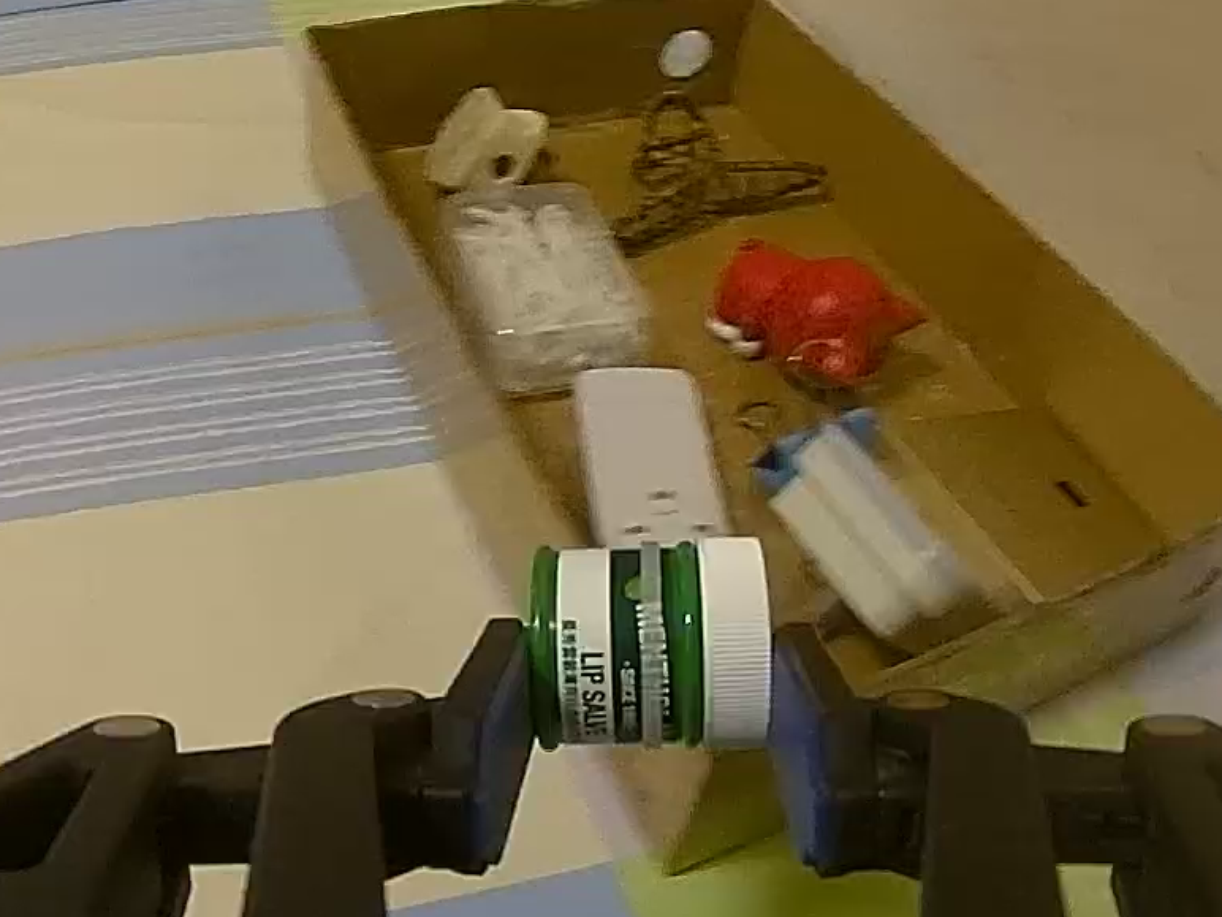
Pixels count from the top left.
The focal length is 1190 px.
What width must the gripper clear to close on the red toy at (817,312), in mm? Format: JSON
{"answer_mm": 45}

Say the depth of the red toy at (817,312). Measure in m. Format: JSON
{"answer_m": 0.398}

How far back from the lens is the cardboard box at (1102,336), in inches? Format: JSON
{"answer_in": 15.2}

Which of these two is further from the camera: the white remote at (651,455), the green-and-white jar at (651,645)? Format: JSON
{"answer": "white remote"}

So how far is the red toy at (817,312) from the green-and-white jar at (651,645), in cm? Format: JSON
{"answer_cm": 27.2}

